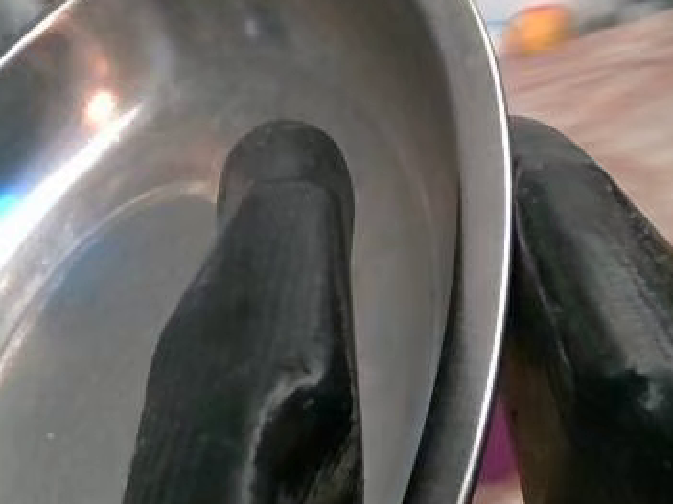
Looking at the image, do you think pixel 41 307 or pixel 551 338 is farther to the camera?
pixel 41 307

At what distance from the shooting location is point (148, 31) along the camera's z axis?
17.8 cm

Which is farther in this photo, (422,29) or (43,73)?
(43,73)

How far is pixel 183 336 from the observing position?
0.067 metres

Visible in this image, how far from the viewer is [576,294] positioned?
64mm

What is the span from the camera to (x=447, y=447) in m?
0.066

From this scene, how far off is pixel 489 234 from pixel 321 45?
0.272 ft

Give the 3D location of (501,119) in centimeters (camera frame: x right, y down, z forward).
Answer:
(1.7, -1.4, 7.9)

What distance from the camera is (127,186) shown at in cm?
18.8

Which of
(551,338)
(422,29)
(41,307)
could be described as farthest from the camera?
(41,307)

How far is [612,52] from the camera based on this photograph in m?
0.884

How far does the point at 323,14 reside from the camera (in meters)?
0.139

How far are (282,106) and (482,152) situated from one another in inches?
3.31

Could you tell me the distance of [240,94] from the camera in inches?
6.52

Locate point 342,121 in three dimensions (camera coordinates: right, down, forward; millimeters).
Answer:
(1, -24, 138)

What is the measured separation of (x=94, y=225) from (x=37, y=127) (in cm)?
3.2

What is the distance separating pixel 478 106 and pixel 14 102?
15.1cm

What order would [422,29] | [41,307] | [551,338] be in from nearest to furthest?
[551,338] → [422,29] → [41,307]

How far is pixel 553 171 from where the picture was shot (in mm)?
77

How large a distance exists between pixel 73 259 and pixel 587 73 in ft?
2.478

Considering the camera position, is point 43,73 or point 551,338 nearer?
point 551,338

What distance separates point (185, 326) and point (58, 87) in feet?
0.478

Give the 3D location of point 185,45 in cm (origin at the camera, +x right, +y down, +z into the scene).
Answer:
(-3.5, -4.7, 17.4)
